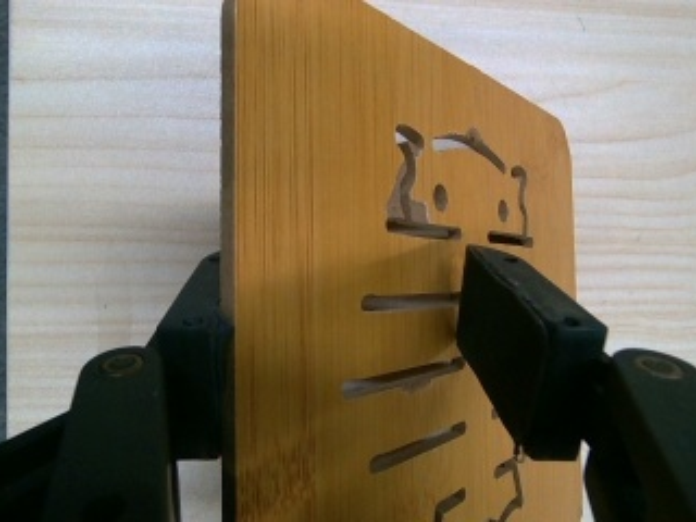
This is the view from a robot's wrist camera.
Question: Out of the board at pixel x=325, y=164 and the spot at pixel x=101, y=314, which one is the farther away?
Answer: spot at pixel x=101, y=314

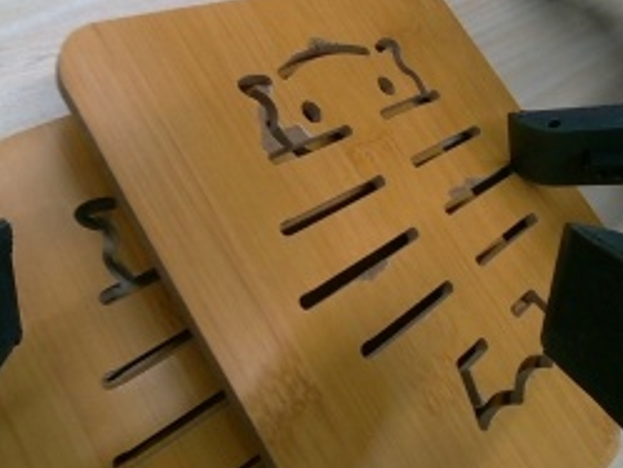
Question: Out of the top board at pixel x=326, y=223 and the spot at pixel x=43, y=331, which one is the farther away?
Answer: top board at pixel x=326, y=223

